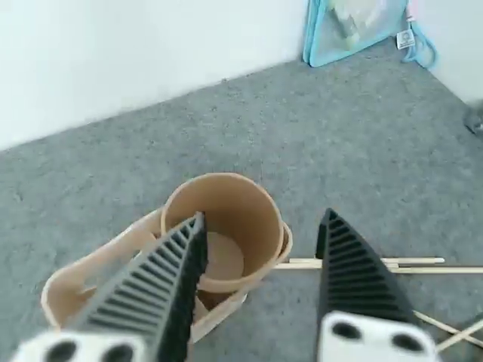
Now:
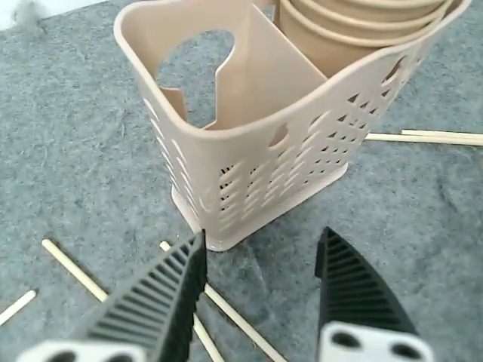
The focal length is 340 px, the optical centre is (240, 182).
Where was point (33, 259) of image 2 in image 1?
out of view
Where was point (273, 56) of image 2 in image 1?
hidden
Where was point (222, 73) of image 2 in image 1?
hidden
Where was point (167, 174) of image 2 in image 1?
hidden
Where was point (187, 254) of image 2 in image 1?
on the gripper
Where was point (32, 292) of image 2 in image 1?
out of view
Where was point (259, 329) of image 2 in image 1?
out of view
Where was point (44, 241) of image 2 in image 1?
out of view
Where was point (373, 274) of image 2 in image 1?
on the gripper
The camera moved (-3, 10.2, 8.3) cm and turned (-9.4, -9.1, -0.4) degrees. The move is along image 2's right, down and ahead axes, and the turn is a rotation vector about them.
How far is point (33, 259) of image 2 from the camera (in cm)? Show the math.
Same point in image 1: out of view, so can't triangulate
Estimated depth ~ 24.4 cm
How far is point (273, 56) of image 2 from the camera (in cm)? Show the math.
Same point in image 1: hidden, so can't triangulate
Estimated depth ~ 17.3 cm
